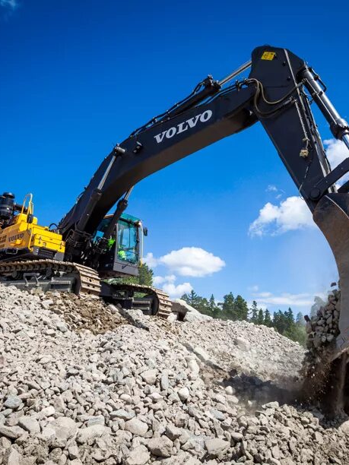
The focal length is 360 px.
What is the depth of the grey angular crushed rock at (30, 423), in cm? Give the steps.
Opposite edges: (19, 417), (40, 432)
Real span ≈ 23.2 cm
Span in pixels = √((40 − 19)² + (432 − 417)²) = 26 px
Distance from the camera = focal length × real span / span in pixels = 360 × 23.2 / 26 = 321.2 cm
